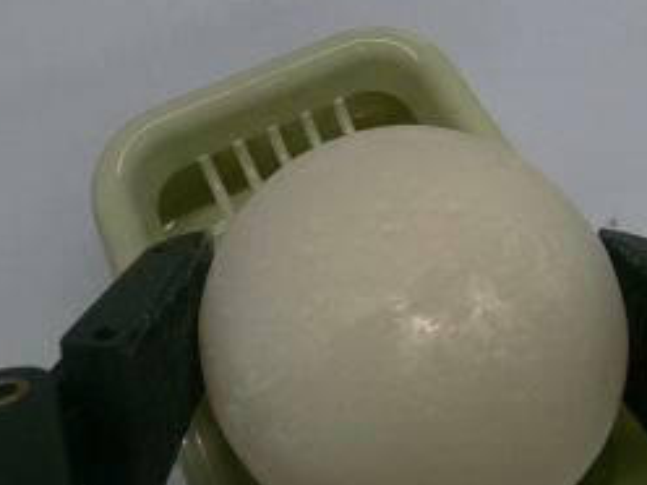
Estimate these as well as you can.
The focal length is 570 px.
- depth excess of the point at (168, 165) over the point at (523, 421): 5.7 cm
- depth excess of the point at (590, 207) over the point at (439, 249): 7.2 cm
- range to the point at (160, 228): 12.6 cm
